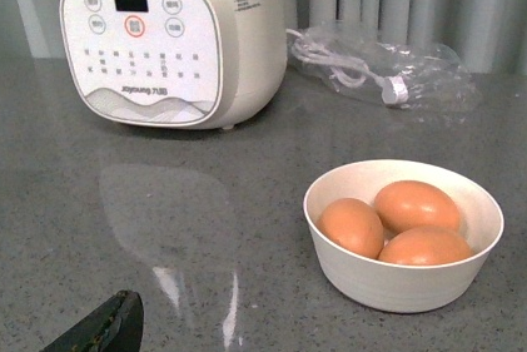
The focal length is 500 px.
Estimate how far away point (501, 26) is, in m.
0.667
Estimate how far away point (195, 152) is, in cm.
47.2
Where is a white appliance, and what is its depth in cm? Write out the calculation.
Pixel: (173, 24)
Edges: (60, 8), (281, 4)
Apparent size = √((281 - 60)² + (8 - 4)²) = 221 px
Real size ≈ 20.4 cm
Depth = focal length × real size / apparent size = 500 × 20.4 / 221 = 46.2 cm
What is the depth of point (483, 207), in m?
0.311
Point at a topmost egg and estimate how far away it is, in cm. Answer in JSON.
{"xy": [407, 204], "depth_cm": 32.2}
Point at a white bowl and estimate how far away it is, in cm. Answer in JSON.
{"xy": [389, 287], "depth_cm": 26.9}
